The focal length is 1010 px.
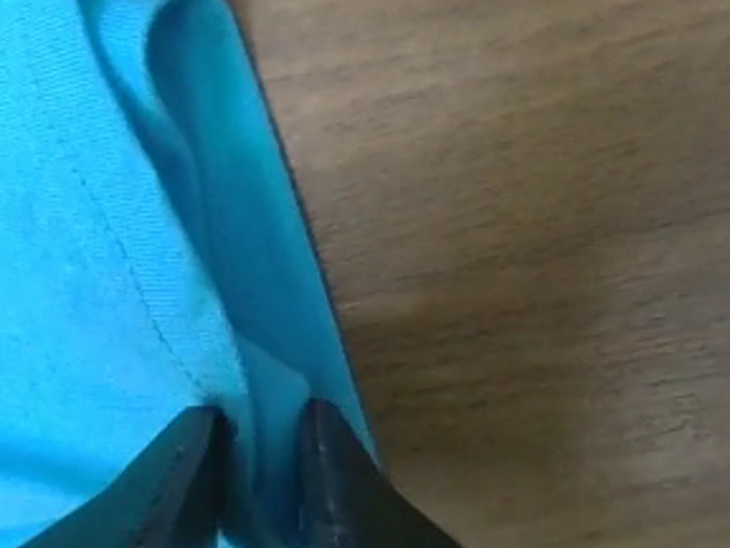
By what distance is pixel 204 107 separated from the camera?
14.2 cm

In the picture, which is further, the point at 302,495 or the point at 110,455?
the point at 110,455

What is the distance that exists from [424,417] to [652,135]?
52 mm

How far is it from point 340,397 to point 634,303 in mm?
44

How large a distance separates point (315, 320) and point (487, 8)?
0.163ft

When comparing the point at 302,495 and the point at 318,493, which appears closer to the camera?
the point at 318,493

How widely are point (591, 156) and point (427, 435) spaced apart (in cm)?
4.7

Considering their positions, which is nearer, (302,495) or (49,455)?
(302,495)

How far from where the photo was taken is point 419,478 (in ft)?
0.50

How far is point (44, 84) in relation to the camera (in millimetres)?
138

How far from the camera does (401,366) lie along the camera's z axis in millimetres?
150

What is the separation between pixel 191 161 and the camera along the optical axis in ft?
0.46

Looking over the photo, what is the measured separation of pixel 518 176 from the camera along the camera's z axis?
14.0 centimetres

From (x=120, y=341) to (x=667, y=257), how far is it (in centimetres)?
8.0

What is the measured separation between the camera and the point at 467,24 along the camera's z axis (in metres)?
0.14

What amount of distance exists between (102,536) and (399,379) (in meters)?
0.07

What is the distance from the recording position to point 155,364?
0.15 metres

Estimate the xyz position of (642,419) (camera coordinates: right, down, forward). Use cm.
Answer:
(3.9, 2.1, 14.5)

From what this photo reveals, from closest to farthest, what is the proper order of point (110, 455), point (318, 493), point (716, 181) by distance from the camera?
point (318, 493)
point (716, 181)
point (110, 455)

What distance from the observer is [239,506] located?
0.479 feet

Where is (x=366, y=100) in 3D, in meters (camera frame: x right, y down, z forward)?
(0.000, -0.024, 0.141)

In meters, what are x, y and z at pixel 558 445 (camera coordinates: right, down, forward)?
(0.028, 0.025, 0.148)

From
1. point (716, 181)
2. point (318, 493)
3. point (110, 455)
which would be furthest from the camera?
point (110, 455)
